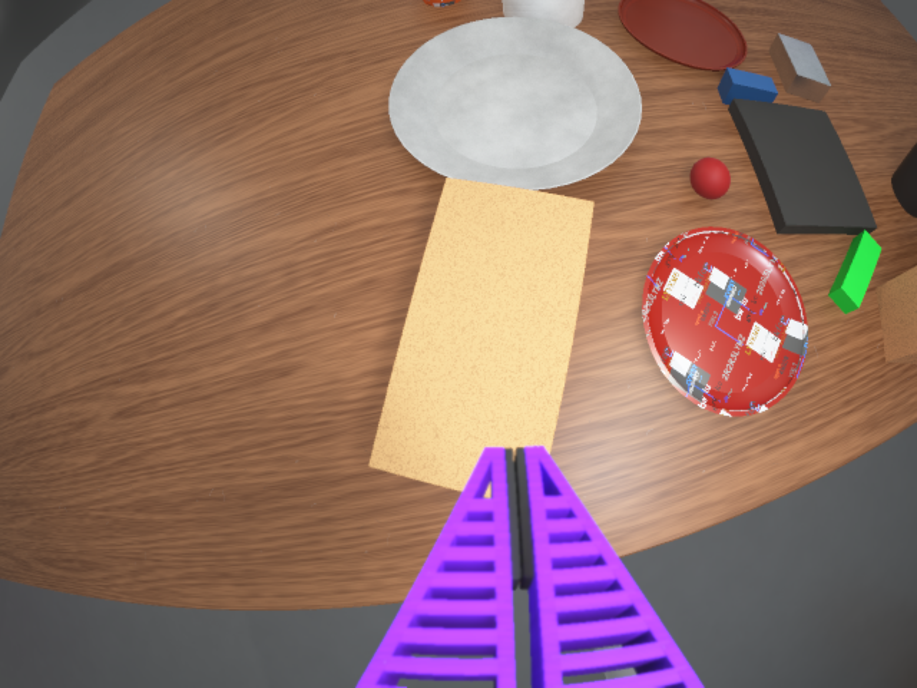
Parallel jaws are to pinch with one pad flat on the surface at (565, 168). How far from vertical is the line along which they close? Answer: Roughly 31 degrees.
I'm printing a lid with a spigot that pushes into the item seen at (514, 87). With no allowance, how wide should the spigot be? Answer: Roughly 26 centimeters.
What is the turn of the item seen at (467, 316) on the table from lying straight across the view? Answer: Roughly 77 degrees.
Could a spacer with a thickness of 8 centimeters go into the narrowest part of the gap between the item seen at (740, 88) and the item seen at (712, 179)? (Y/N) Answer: Y.
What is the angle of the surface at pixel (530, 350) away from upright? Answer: Roughly 90 degrees.
